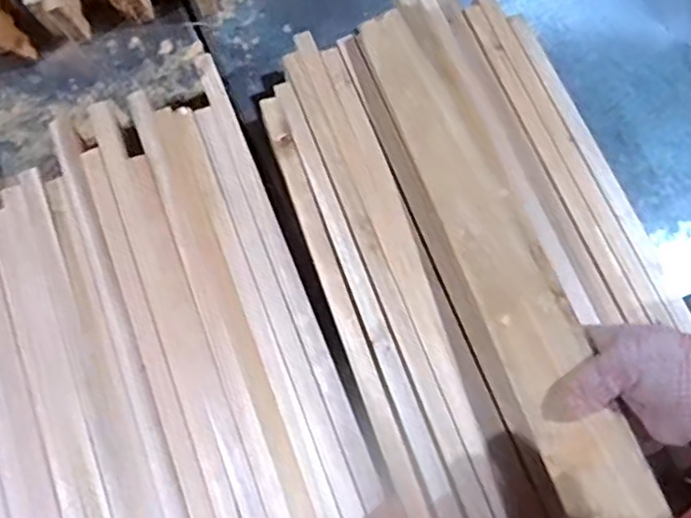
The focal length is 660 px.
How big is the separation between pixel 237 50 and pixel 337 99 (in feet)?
0.555

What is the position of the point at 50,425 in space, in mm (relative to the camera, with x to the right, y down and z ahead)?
(-250, 141, 572)

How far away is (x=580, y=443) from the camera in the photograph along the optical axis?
1.618 feet

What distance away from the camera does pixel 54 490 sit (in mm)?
559

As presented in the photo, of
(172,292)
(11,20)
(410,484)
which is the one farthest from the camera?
(11,20)

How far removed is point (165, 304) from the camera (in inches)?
23.59

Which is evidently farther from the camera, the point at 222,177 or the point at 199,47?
the point at 199,47

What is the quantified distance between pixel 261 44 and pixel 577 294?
443 mm

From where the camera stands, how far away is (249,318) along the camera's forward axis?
1.946 ft

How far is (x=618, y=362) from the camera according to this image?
0.476 meters

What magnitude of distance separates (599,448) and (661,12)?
0.561 metres

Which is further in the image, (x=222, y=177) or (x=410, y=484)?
(x=222, y=177)

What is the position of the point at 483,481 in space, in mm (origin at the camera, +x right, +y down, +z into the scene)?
(113, 181, 542)

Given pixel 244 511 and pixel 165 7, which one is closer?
pixel 244 511

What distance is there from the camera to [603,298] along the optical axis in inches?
23.32

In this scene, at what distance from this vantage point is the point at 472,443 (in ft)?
1.813

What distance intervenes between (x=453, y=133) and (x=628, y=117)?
264mm

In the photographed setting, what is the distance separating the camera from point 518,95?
65.4cm

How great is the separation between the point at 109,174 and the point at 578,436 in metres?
0.478

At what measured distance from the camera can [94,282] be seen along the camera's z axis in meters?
0.608

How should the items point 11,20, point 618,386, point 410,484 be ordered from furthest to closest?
1. point 11,20
2. point 410,484
3. point 618,386

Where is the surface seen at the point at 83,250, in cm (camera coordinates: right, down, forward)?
(-24.2, -0.9, 61.7)

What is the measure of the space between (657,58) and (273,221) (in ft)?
1.643
